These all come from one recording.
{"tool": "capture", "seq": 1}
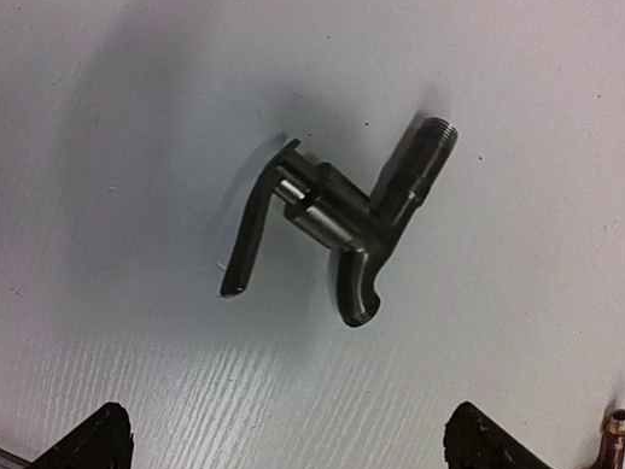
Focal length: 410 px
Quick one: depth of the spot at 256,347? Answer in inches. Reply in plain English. The camera is separated from the spot at 256,347 by 7.2 in.
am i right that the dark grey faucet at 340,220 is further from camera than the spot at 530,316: no
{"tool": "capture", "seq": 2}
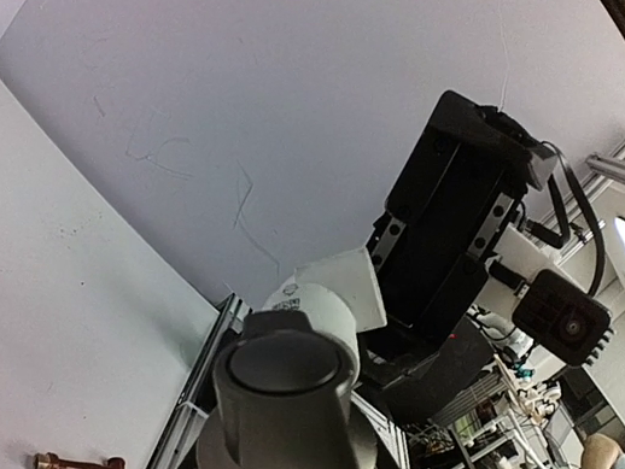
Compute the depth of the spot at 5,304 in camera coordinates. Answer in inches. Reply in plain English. In camera coordinates, the spot at 5,304 has a depth of 15.5 in.
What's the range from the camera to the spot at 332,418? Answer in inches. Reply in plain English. The picture puts the spot at 332,418 at a depth of 2.3 in.
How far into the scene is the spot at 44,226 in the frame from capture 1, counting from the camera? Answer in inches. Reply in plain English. The depth of the spot at 44,226 in the frame from capture 1 is 6.1 in.
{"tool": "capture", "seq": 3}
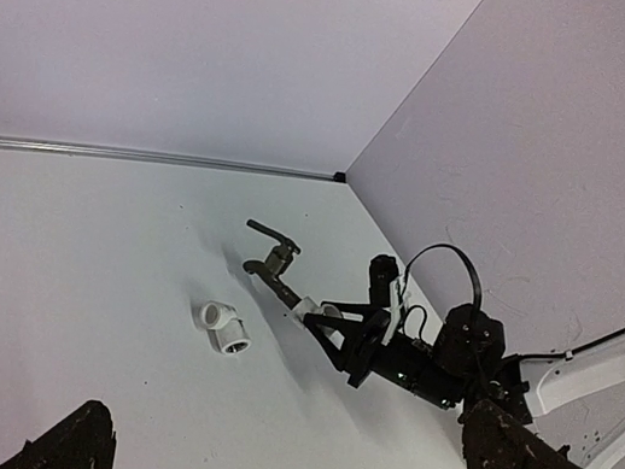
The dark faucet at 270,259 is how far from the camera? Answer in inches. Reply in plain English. The camera is separated from the dark faucet at 270,259 by 20.7 in.
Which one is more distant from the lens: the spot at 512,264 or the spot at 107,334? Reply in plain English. In terms of distance to the camera, between the spot at 512,264 and the spot at 107,334 the larger belongs to the spot at 512,264.
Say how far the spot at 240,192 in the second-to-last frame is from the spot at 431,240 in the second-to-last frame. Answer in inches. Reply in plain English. Straight-line distance, the spot at 240,192 in the second-to-last frame to the spot at 431,240 in the second-to-last frame: 21.6 in.
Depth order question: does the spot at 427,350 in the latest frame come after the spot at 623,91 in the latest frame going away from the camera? no
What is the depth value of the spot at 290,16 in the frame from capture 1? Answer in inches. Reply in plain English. The picture puts the spot at 290,16 in the frame from capture 1 at a depth of 7.2 in.
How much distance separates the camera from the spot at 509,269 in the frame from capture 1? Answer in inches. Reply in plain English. Looking through the camera, the spot at 509,269 in the frame from capture 1 is about 8.8 in away.
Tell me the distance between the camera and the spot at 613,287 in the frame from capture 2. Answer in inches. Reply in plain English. The distance from the camera to the spot at 613,287 in the frame from capture 2 is 171.5 in.
